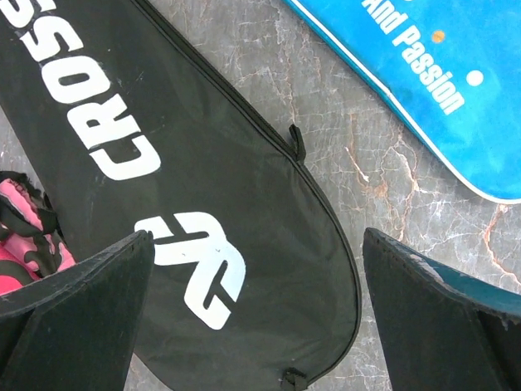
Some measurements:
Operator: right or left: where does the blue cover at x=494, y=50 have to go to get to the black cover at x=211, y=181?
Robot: left
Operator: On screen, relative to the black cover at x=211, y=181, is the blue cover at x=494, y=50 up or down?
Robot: up
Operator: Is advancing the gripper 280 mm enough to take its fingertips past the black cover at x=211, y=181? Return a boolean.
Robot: True
